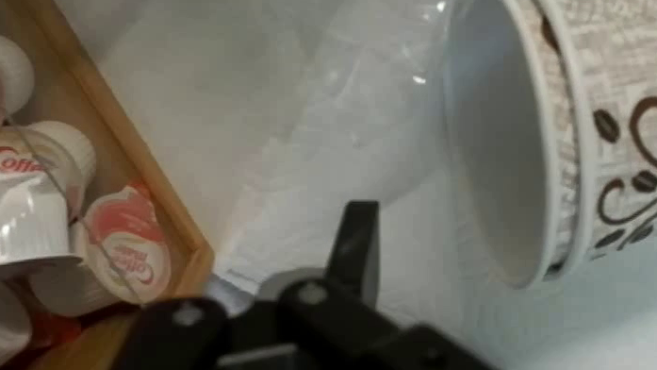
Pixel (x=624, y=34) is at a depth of 150 millimetres.
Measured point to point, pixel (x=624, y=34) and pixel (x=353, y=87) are 108 millimetres apart.
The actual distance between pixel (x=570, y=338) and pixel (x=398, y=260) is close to 79 millimetres.
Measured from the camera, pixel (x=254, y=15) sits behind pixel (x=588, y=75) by 89 millimetres.
